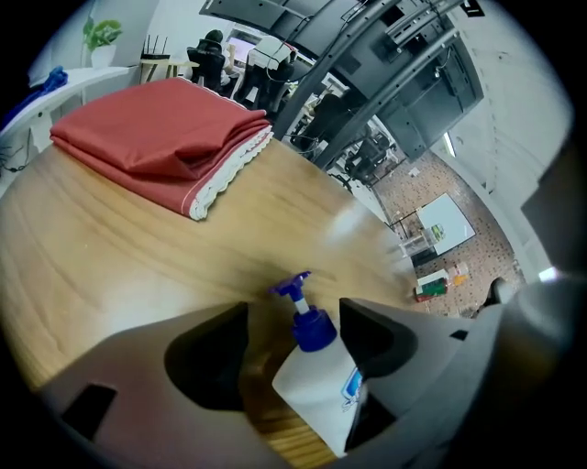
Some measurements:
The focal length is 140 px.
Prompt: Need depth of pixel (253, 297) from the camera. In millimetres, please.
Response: Approximately 109 mm.

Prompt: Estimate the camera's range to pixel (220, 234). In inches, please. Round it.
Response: Approximately 5 in.

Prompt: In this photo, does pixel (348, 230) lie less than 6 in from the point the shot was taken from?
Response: No.

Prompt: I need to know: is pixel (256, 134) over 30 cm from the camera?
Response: No.

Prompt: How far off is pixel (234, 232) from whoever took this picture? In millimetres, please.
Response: Approximately 128 mm.

